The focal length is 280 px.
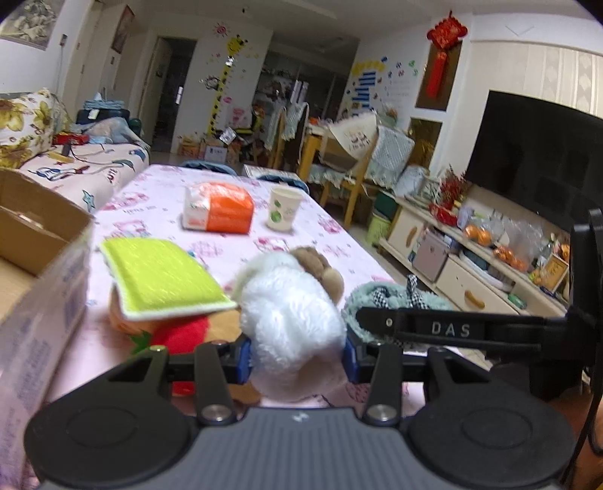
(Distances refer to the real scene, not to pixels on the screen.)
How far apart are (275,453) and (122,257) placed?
0.178m

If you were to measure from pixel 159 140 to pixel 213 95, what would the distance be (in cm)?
102.3

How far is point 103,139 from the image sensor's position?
1.149 m

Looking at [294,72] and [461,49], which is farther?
[294,72]

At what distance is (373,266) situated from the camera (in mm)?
497

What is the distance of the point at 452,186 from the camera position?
4.668 feet

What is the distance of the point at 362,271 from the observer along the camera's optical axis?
1.520 ft

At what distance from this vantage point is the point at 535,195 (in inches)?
37.69

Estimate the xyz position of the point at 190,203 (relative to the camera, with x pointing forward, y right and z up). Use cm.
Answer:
(40.3, -16.5, 9.4)

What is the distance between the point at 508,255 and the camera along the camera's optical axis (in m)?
0.960

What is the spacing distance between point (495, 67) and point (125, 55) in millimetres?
3414

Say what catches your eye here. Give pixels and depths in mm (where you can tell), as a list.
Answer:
- white plush (290, 317): 117 mm
- box (45, 241)

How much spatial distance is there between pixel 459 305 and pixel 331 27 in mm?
3041

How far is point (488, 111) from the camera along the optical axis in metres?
1.147

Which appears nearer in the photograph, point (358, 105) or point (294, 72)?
point (358, 105)

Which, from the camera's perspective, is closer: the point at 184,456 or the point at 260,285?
the point at 184,456

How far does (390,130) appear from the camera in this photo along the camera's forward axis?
1.586m

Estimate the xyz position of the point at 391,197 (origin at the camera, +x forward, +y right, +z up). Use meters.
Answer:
(1.715, 0.594, 0.432)
